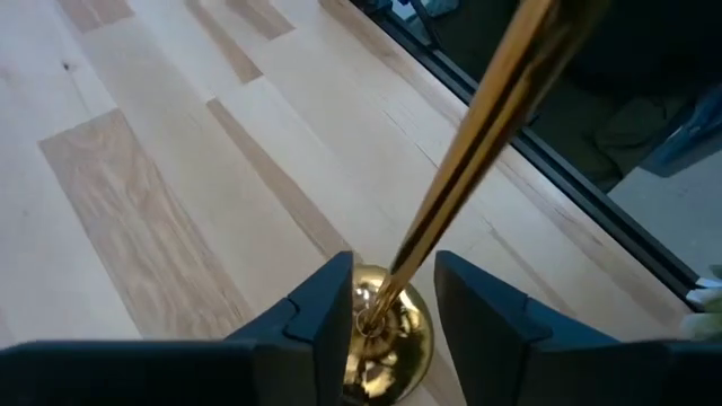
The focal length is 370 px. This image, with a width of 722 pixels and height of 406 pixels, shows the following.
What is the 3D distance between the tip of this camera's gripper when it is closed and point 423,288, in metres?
0.10

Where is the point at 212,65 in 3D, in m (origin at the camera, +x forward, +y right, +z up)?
(0.256, -0.106, 0.099)

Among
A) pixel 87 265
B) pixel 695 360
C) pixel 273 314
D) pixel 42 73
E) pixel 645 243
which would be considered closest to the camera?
pixel 695 360

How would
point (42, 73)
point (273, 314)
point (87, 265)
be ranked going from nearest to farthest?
point (273, 314) < point (87, 265) < point (42, 73)

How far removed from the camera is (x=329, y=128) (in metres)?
0.24

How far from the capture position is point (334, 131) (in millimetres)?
239

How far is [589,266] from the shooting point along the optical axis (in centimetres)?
21.1

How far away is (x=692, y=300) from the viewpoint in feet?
0.67

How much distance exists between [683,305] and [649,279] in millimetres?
21

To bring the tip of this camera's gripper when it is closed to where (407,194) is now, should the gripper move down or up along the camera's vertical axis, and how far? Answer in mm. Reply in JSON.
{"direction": "up", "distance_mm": 26}

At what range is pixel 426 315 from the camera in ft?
0.61

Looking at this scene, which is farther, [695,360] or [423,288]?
[423,288]

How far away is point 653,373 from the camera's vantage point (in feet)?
0.12

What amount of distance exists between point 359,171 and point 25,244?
18.4 centimetres

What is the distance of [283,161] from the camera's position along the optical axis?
0.23 metres

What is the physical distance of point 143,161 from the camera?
218 mm

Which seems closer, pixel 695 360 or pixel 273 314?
pixel 695 360

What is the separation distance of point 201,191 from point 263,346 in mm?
195

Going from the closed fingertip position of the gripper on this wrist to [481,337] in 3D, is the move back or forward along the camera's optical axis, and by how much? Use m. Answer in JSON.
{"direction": "back", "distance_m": 0.036}

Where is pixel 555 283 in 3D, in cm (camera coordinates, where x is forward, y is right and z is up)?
(20.5, 10.9, -4.3)

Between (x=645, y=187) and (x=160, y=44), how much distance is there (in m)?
0.35

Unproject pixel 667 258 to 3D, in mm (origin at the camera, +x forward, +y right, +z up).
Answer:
(213, 180, -31)

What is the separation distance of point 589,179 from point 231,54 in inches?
10.32

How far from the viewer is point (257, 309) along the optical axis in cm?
18.6

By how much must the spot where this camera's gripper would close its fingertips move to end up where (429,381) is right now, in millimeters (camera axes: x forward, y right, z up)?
(68, 22, -66)

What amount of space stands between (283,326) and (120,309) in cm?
16.1

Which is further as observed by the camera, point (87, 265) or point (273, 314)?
point (87, 265)
